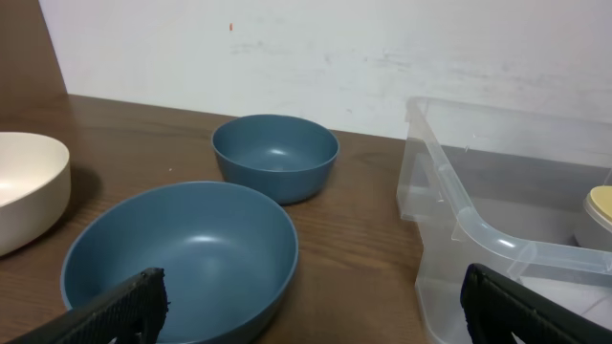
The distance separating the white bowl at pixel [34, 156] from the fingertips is forty centimetres.
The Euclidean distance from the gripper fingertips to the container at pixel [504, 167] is forty-two centimetres.
